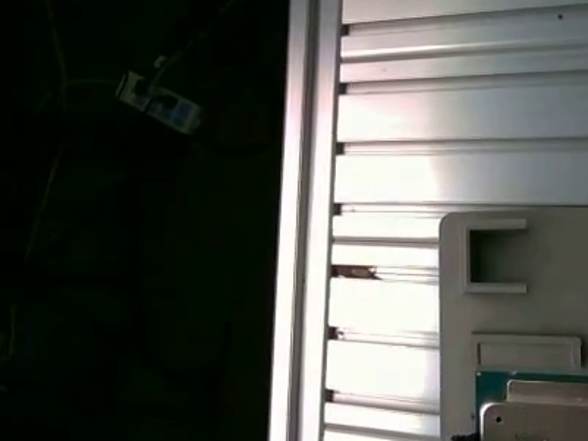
I'd like to know how much farther the point at (225, 135) is than the point at (412, 76) from where the camera is. Measure in inches.
=> 36.2in
How long would a straight line from the point at (68, 367) to the point at (225, 135) be? Measure in inches.
=> 25.3in
What's the distance from my viewpoint to the point at (412, 383)? Measure in inches.
=> 13.1in
What depth would a depth sensor at the camera report for the point at (354, 258)? Measure in inches.
=> 13.8in
